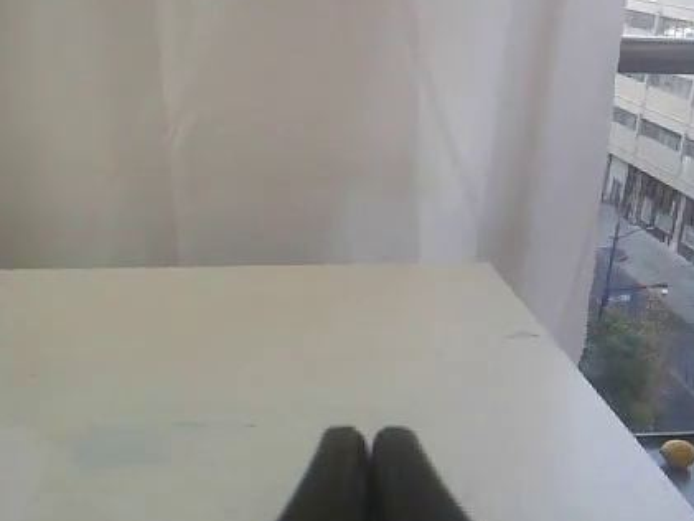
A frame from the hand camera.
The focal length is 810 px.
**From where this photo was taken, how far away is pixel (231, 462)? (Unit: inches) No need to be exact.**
about 19 inches

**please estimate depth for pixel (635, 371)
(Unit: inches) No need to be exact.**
about 93 inches

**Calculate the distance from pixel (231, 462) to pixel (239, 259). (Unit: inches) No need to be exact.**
about 15 inches

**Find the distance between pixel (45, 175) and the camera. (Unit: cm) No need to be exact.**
about 77 centimeters

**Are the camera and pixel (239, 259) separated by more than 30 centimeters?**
yes

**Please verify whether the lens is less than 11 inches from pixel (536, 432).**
no

